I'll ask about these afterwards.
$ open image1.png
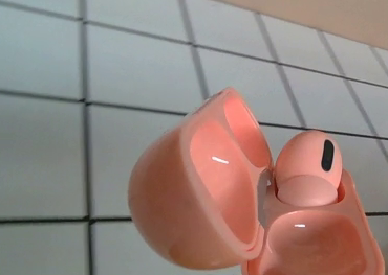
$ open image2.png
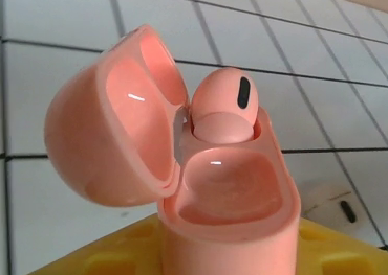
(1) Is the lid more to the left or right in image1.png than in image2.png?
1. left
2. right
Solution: 2
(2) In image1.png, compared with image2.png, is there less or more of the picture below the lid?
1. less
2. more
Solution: 1
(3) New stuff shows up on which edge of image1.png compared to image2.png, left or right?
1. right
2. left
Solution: 2
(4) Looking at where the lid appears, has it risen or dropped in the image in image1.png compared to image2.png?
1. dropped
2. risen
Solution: 1
